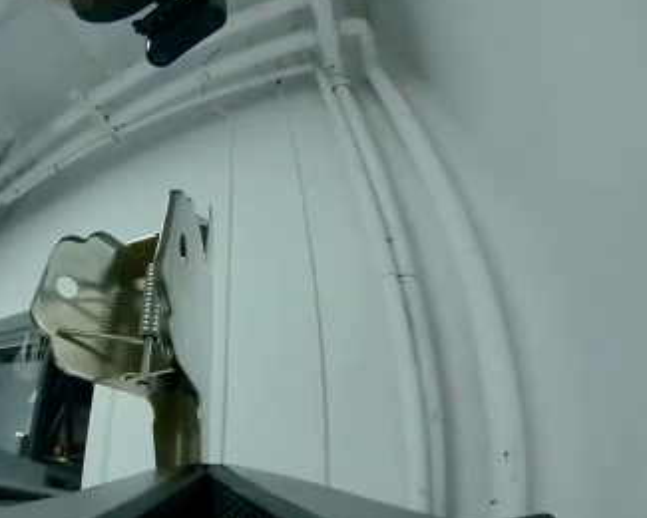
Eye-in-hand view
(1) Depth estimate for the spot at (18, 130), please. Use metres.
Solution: 1.59 m
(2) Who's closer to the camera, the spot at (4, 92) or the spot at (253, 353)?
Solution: The spot at (253, 353)
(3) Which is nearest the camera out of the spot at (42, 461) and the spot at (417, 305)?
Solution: The spot at (417, 305)
